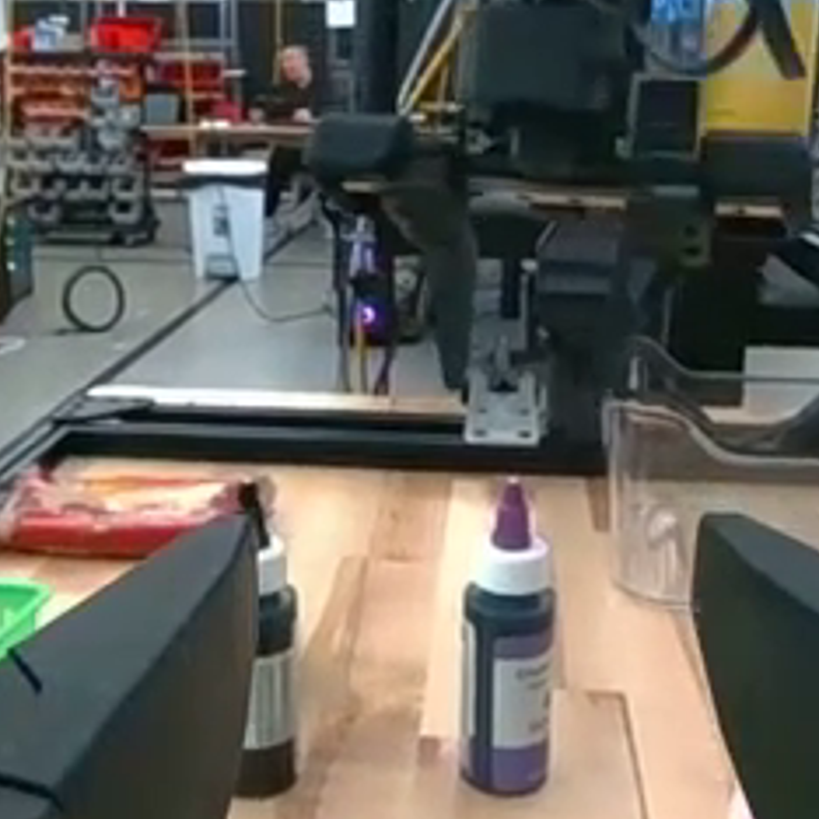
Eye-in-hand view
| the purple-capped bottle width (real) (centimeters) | 3.2 |
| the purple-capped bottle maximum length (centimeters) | 11.6 |
